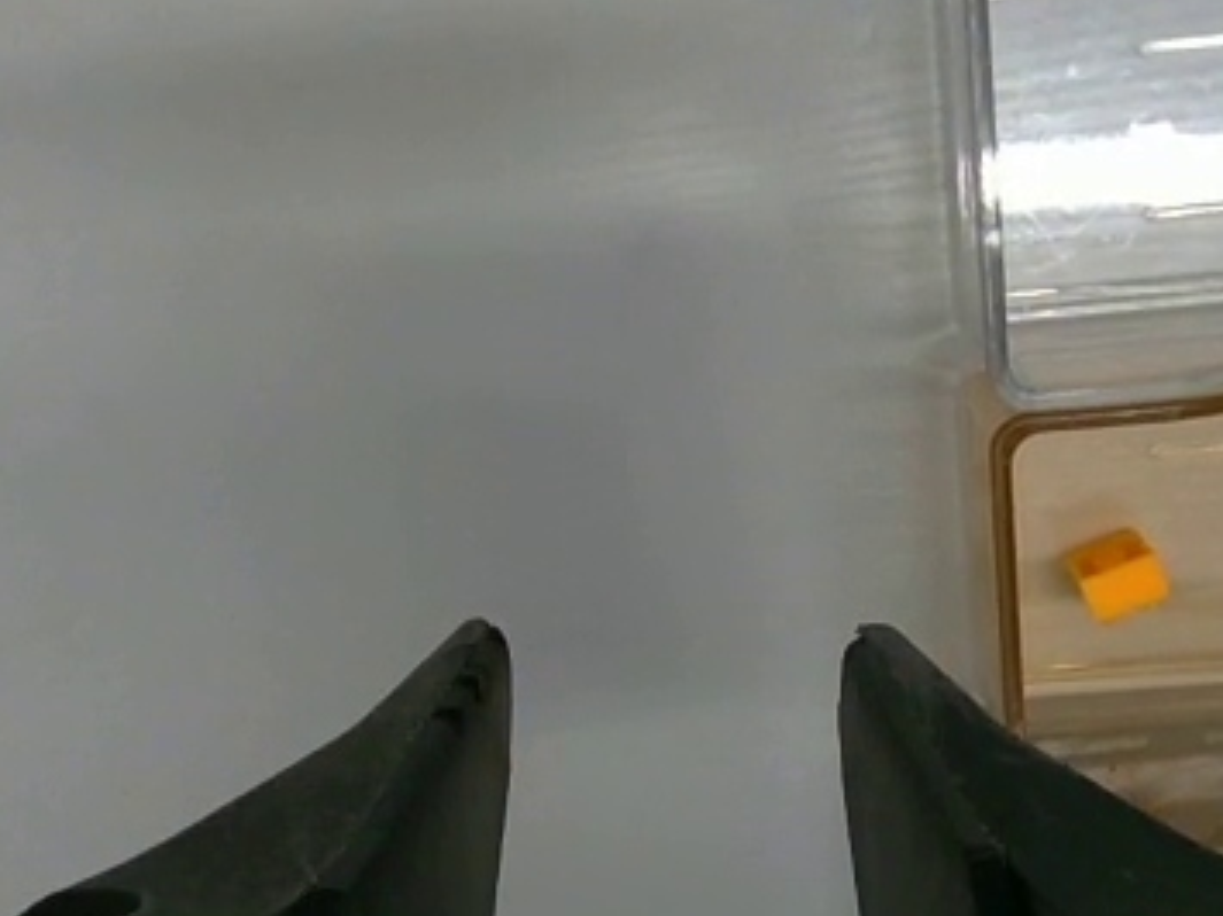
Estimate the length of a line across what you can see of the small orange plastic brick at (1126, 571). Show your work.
Physical span ≈ 1.7 cm
Endpoints: (1079, 591), (1159, 559)
Span in the image = √((1159 - 1079)² + (591 - 559)²) = 86 px
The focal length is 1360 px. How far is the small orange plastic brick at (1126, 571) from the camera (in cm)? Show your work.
Distance = focal length · physical span / span in the image = 1360 · 1.7 / 86 = 26.9 cm
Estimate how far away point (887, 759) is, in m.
0.112
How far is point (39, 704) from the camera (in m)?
0.305
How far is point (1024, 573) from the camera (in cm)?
28.3
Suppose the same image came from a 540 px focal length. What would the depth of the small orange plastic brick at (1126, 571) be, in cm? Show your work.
Distance = focal length · physical span / span in the image = 540 · 1.7 / 86 = 10.7 cm
